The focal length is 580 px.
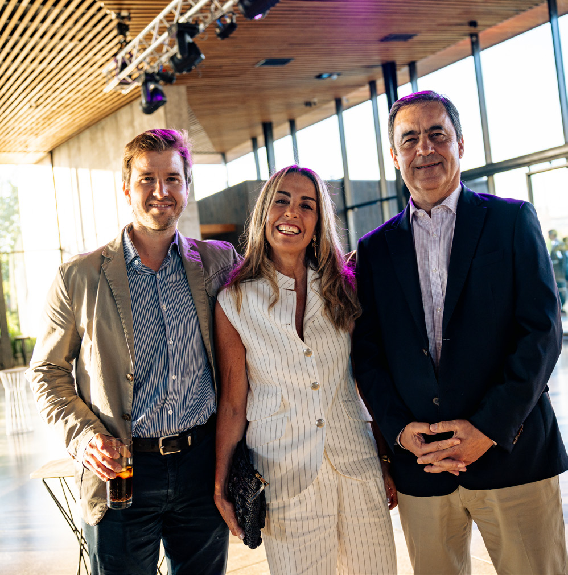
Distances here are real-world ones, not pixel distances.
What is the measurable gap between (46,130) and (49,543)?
427 inches

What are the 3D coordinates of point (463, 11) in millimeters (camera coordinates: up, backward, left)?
(4019, -8398, -2609)

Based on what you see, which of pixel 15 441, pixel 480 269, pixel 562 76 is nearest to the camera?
pixel 480 269

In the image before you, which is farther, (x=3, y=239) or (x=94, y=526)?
(x=3, y=239)

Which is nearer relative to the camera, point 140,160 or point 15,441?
point 140,160

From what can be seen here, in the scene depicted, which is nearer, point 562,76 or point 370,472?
point 370,472

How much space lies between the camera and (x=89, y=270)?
2090 mm

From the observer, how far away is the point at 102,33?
25.1 feet

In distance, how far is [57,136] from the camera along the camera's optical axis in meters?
13.5

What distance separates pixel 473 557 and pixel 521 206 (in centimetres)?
218

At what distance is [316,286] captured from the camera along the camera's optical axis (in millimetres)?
2111

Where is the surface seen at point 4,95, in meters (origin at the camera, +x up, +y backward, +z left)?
(3.30, -9.94, 4.80)

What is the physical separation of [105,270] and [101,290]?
8 centimetres

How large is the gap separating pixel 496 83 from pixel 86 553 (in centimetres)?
913

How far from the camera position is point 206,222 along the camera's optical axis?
14.8 metres

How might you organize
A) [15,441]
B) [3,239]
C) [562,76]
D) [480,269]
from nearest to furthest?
[480,269] → [15,441] → [562,76] → [3,239]

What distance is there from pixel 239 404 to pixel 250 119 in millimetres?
12206

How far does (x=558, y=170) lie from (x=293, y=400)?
8.51 metres

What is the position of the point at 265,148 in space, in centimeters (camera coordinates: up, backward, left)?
(351, -1455, 47)

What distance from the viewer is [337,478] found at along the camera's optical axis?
6.42 feet

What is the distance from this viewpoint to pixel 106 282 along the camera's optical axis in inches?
81.6

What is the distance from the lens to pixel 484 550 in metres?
3.23

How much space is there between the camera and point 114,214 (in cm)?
1206
